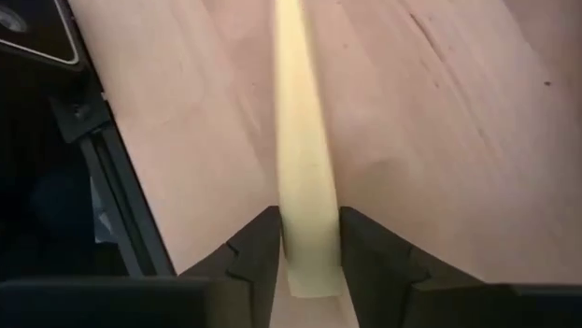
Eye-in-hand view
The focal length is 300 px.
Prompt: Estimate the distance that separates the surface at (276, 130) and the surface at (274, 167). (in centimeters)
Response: Close to 1.2 cm.

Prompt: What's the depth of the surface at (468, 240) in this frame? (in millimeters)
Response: I'd estimate 88 mm.

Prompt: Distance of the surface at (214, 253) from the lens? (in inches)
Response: I'd estimate 2.7 in.

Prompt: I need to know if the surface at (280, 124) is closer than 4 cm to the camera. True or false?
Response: false

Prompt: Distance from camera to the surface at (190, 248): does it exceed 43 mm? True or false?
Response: true

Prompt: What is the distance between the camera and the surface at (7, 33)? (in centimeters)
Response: It's about 10.2 cm away.

